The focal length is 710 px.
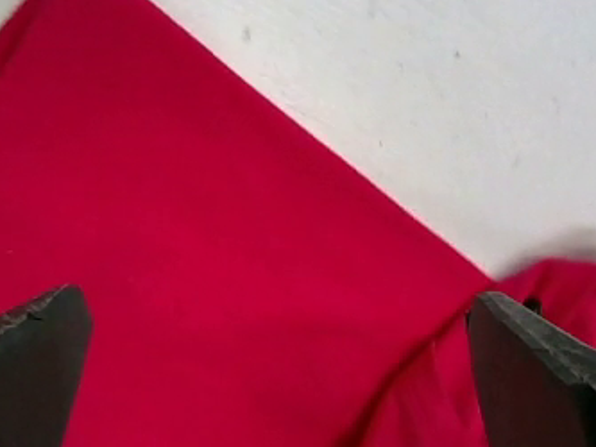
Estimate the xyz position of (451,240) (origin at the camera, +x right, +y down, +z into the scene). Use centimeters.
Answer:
(7.9, 0.9, 36.1)

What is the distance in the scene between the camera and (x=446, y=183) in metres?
0.355

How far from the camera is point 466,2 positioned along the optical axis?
34.4 cm

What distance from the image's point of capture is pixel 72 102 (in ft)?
0.865

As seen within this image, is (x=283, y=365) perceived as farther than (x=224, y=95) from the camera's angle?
Yes

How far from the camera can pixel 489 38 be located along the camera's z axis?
35.4 cm

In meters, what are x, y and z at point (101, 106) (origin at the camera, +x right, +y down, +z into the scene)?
(-0.075, -0.045, 0.268)

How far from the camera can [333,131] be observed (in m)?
0.321

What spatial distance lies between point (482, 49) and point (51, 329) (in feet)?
0.928

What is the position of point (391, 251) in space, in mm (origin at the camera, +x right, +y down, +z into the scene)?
(45, 14, 341)

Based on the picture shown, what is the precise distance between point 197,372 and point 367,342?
8.7 centimetres

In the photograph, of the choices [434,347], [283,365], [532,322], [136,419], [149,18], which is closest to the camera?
[532,322]

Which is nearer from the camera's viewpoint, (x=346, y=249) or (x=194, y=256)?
(x=194, y=256)

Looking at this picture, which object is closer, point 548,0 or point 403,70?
point 403,70

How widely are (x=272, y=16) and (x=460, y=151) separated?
0.397 feet

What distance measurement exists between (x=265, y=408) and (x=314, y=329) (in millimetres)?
42

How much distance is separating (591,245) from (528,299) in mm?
68

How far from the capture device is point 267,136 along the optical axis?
0.989ft

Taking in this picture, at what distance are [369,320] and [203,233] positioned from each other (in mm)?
98

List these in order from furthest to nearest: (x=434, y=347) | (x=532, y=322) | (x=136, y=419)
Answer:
(x=434, y=347), (x=136, y=419), (x=532, y=322)

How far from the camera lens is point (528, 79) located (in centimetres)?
37.0

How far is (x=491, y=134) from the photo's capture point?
36.4 cm

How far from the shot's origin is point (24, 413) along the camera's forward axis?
119mm
